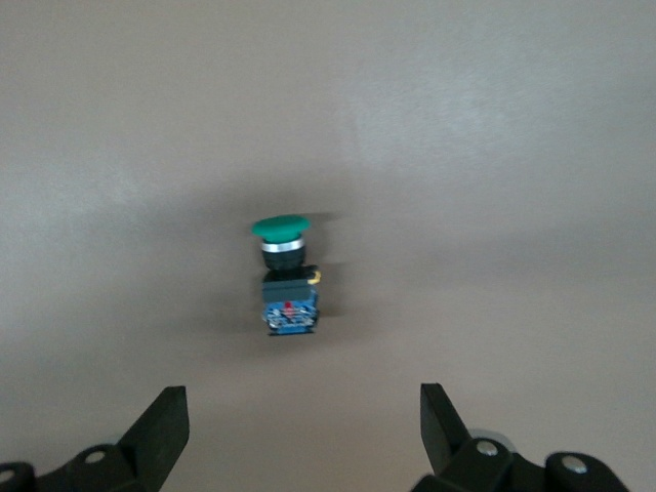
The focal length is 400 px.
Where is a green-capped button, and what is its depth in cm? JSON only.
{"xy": [279, 230], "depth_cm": 24.6}
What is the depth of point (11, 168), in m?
0.280
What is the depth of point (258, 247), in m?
0.285
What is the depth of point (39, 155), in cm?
27.7
